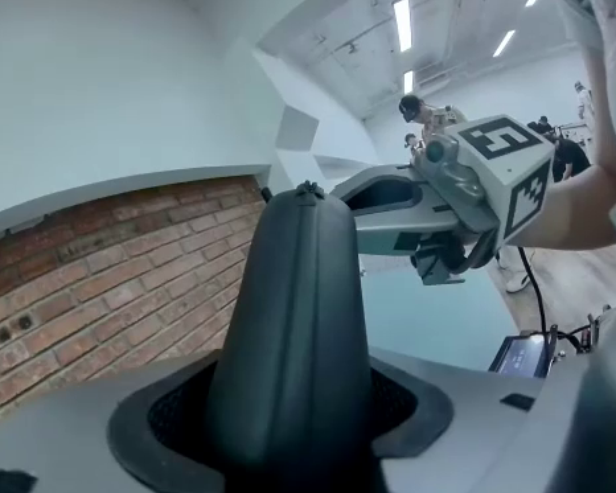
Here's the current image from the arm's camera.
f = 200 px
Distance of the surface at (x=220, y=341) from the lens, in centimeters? Its depth is about 62.7cm.
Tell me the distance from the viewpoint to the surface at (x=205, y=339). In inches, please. Looks like 23.1in.
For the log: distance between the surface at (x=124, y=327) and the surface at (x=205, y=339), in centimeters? Looks like 26.3cm.
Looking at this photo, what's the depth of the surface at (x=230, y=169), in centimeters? Depth: 77.9cm.
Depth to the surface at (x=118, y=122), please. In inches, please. Maybe 15.5in.
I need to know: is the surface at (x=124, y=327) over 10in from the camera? Yes.
